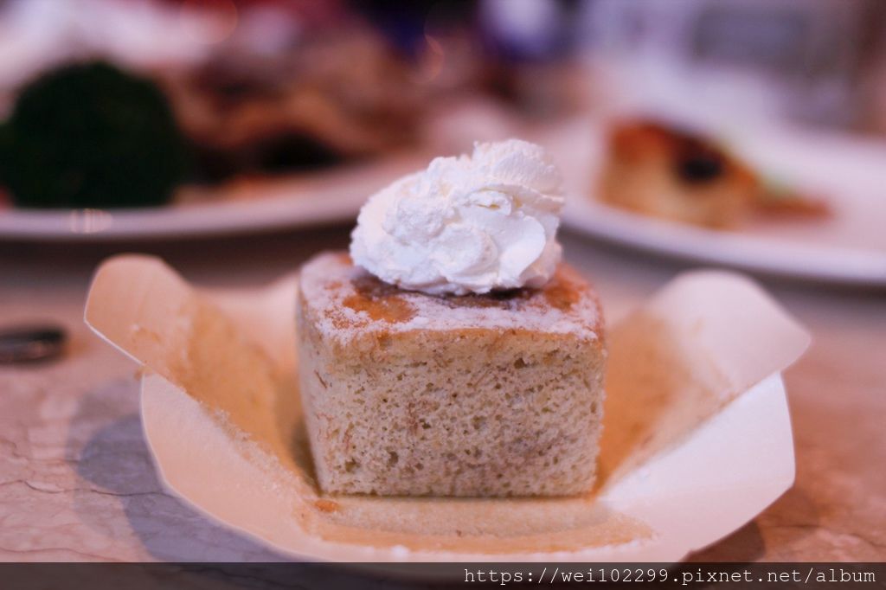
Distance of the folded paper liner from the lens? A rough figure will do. Close to 9 inches.
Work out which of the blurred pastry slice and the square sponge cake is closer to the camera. The square sponge cake is the nearer one.
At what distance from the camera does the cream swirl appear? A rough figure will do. Somewhere near 9 inches.
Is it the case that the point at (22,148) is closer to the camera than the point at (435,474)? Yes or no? No
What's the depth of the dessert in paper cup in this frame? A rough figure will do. 9 inches from the camera.
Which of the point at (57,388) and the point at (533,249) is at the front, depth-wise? That's the point at (533,249).
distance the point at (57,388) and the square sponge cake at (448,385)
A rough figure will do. They're about 4 inches apart.
